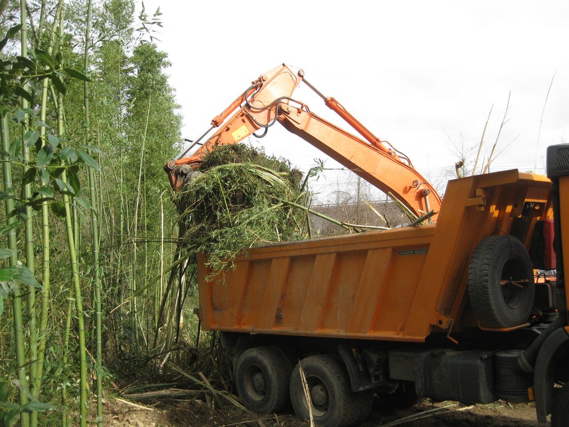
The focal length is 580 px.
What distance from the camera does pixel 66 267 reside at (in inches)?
186

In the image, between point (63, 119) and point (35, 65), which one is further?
point (63, 119)

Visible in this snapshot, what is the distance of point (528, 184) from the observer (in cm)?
498

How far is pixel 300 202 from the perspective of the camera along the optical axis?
7148 mm

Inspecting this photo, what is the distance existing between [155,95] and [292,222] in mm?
4478

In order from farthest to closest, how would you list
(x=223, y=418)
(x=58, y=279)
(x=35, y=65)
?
(x=223, y=418)
(x=58, y=279)
(x=35, y=65)

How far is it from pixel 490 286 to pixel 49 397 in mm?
3552

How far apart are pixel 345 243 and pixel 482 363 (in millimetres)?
1676

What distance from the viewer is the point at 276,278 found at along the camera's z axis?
642 centimetres

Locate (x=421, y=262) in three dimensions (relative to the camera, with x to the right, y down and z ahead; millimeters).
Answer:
(1209, 434, 5086)

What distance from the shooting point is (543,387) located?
434cm

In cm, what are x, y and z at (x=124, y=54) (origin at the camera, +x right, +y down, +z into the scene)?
(-231, -229, 830)

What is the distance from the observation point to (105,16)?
15.7 ft

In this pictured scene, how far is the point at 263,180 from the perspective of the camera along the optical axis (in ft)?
22.9

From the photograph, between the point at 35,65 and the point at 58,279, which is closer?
the point at 35,65

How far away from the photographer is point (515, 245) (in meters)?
4.89

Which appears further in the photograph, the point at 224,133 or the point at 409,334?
the point at 224,133

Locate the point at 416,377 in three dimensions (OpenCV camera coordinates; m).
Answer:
(1.17, 1.46, 5.12)

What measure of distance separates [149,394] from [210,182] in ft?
8.53

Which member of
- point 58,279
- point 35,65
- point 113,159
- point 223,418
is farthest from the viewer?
point 113,159

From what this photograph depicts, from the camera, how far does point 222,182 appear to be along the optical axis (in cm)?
691

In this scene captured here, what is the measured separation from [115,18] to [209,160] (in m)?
2.88

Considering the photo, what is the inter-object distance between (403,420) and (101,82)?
5.09 meters
